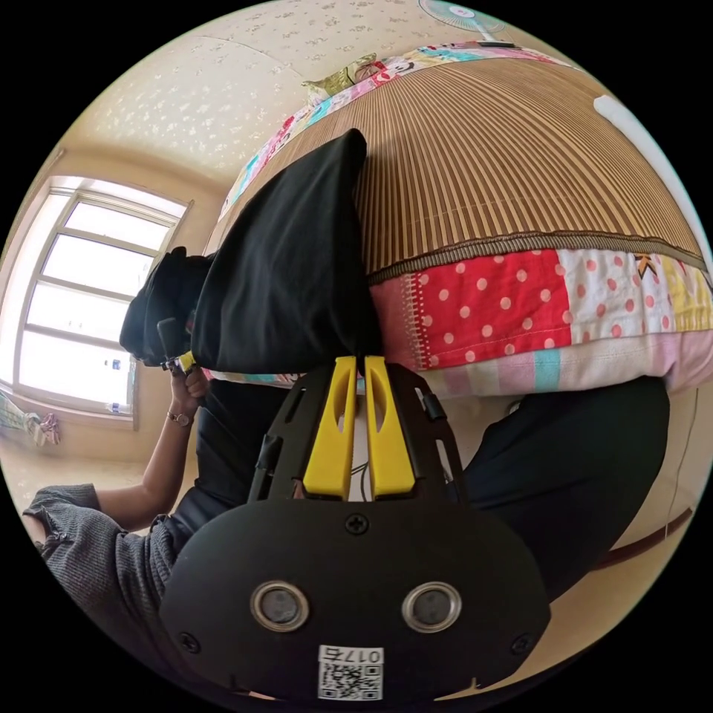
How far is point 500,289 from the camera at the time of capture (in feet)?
0.433

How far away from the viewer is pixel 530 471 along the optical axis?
0.120 meters

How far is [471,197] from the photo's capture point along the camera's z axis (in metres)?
0.143

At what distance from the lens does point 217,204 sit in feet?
4.348

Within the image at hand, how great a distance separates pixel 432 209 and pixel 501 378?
0.172m

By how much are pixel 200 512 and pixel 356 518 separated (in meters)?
0.476

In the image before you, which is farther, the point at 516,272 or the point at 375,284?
the point at 375,284

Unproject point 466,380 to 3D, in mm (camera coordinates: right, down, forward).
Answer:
(96, 14, 171)

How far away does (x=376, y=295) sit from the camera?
202 millimetres

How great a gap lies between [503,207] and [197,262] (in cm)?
77.4

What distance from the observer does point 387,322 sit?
0.648 feet

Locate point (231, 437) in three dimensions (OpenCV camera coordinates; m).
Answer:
(-0.314, 0.180, 0.446)

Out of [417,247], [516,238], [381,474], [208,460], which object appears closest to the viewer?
[381,474]

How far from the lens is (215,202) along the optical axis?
1.311 meters

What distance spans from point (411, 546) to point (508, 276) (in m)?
0.174

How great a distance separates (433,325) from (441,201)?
5.16 inches

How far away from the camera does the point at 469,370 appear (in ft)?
0.539

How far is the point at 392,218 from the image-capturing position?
0.635ft

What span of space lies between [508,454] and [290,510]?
20.2 centimetres

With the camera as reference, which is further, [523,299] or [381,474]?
[523,299]

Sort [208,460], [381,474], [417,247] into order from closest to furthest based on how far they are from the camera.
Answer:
[381,474] < [417,247] < [208,460]

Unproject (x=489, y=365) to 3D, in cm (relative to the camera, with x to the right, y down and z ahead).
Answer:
(10.7, 0.0, 15.2)

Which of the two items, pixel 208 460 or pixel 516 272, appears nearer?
pixel 516 272
